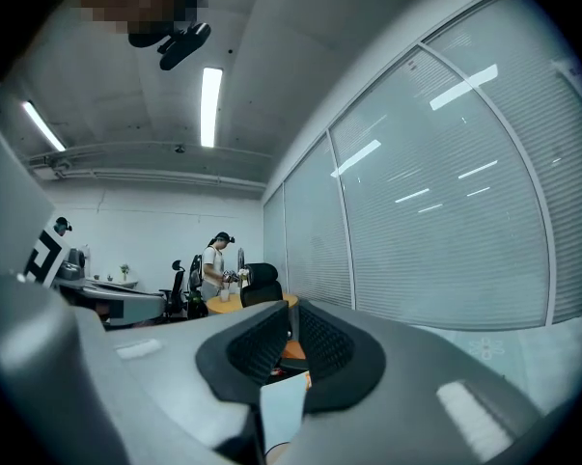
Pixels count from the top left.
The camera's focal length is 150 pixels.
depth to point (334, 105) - 118.6 cm
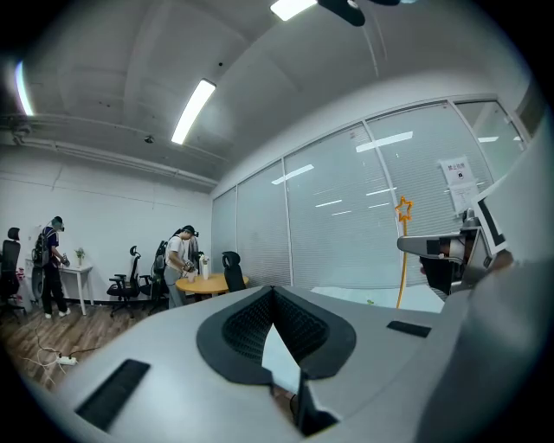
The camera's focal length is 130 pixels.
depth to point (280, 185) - 174.9 cm
